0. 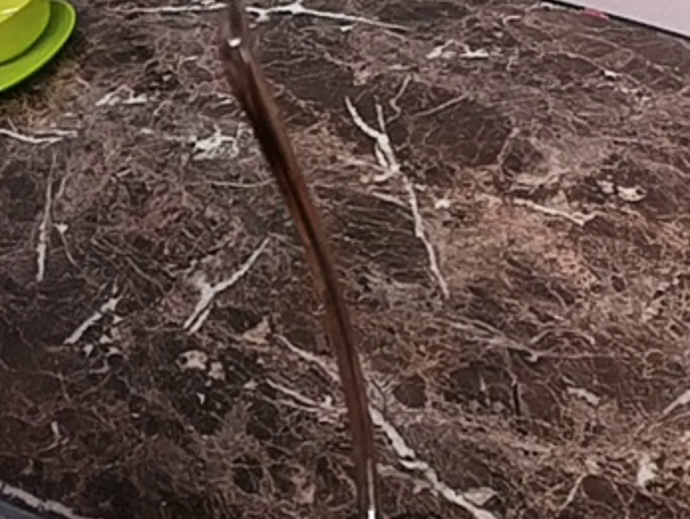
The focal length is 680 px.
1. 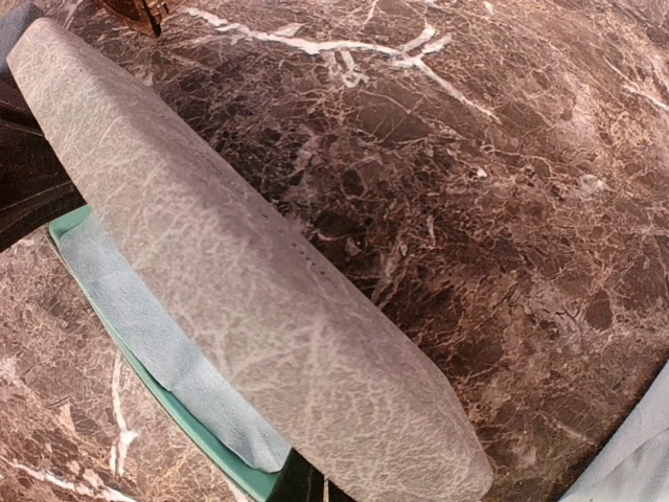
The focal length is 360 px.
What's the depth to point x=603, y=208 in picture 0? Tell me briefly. I'd estimate 14.3 inches.
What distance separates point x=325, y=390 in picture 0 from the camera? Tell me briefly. Roughly 12.6 inches.
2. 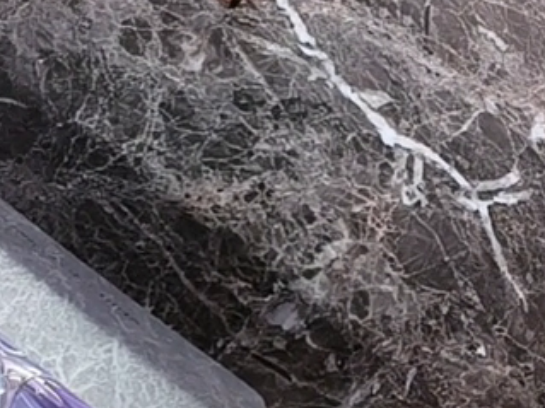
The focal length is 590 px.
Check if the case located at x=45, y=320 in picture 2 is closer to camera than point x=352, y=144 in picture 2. yes
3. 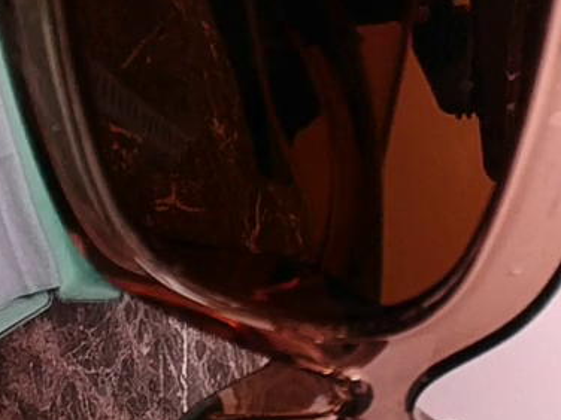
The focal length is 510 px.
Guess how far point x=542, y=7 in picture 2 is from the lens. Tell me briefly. Its depth is about 10.1 inches.
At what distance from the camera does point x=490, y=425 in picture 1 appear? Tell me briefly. Its depth is about 4.7 inches.
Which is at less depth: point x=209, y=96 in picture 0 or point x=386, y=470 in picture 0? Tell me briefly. Point x=386, y=470 in picture 0.
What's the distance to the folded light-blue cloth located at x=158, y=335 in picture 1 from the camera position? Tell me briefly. Around 4.9 inches.
